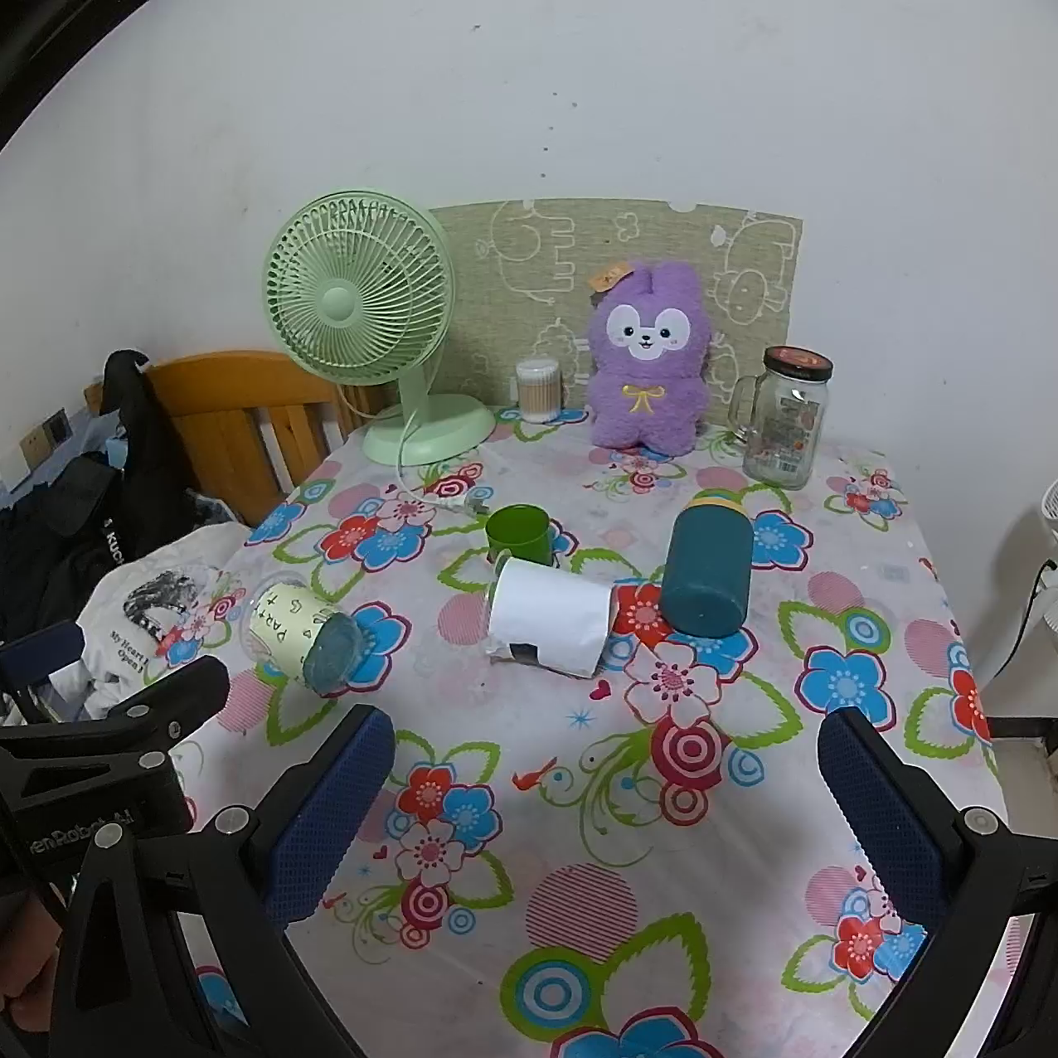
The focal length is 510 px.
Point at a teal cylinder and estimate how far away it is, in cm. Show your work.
Pixel: (707, 570)
Edges: (666, 558), (750, 567)
Size in pixels = sqrt((750 - 666)**2 + (567 - 558)**2) = 84 px
Actual size ~ 6.3 cm
Distance from the camera = focal length * actual size / size in pixels = 510 * 6.3 / 84 = 38.2 cm
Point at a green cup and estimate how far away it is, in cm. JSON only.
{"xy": [518, 529], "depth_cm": 42.6}
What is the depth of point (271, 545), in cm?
45.7
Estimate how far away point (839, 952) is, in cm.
19.9
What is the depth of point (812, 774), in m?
0.29
